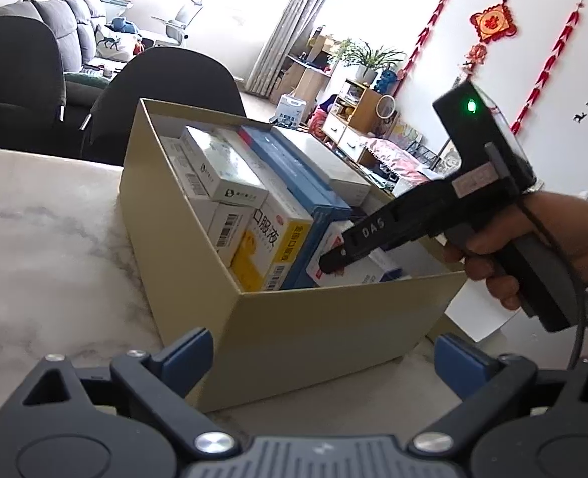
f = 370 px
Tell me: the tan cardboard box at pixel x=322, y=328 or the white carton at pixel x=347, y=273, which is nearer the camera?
The tan cardboard box.
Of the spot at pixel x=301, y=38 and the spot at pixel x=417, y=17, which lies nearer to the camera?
The spot at pixel x=417, y=17.
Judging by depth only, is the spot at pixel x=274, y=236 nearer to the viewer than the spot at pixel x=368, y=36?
Yes.
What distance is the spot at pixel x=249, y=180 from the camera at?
12.4 inches.
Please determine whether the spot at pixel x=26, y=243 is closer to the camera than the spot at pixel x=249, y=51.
Yes.
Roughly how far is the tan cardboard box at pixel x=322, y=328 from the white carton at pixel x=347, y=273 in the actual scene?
3.4 inches.
